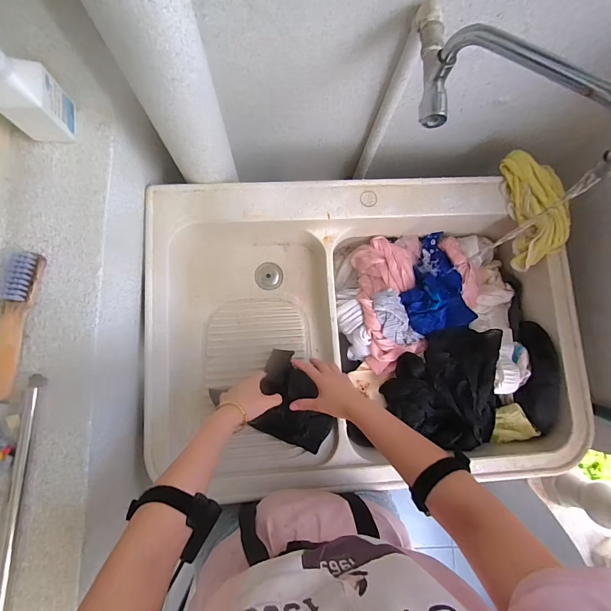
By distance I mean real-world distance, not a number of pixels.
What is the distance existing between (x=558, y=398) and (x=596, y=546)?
597 millimetres

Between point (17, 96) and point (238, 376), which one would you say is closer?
point (17, 96)

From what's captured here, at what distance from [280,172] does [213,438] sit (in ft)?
2.02

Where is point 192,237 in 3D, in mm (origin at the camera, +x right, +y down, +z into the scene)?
(-245, -148, 735)

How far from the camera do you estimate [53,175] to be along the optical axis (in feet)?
1.69

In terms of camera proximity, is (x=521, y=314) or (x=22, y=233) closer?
(x=22, y=233)

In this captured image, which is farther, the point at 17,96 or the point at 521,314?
the point at 521,314

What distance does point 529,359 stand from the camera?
68.9cm

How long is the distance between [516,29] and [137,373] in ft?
2.70

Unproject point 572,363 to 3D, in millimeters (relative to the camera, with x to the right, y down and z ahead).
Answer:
(519, 113, 661)

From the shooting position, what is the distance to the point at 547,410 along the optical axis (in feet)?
2.24

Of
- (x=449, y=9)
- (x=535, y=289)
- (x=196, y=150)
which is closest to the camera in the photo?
(x=449, y=9)

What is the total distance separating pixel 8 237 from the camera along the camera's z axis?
1.629 ft

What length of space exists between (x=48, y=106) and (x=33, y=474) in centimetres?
49.0

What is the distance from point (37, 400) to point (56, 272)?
7.18 inches

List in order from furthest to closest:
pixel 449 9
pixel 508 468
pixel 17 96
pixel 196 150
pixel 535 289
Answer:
pixel 535 289 > pixel 508 468 > pixel 196 150 > pixel 449 9 > pixel 17 96

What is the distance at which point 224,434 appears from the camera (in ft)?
1.59

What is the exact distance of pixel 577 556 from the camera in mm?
919

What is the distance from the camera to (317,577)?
0.29 m

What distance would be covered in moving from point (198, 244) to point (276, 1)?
0.44 m

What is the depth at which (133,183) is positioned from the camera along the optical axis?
24.35 inches

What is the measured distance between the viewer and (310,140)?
0.74m

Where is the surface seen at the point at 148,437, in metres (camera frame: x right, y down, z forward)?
(-0.278, 0.233, 0.601)
